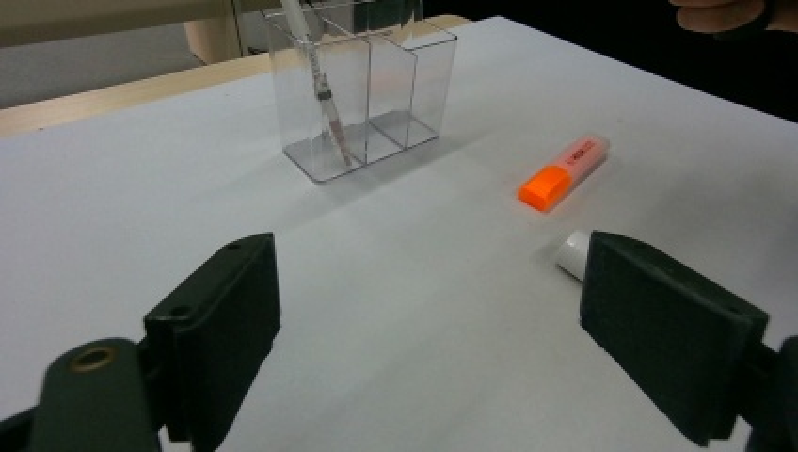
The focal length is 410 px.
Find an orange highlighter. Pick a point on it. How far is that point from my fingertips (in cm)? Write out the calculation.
Where the fingertips would meet: pixel (433, 253), depth ~ 11.4 cm
Orange highlighter: pixel (541, 193), depth ~ 30.1 cm
Forward = object depth - fingertip depth = 30.1 - 11.4 = 18.7 cm
Right of the fingertips ~ 9.5 cm
Down from the fingertips ~ -3.2 cm
Total distance = sqrt(forward**2 + right**2 + down**2) = sqrt(18.7**2 + 9.5**2 + (-3.2)**2) = 21.2 cm
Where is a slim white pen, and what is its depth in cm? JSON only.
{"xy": [298, 23], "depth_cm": 25.6}
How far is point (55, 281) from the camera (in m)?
0.23
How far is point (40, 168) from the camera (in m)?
0.29
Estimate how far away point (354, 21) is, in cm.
30.4
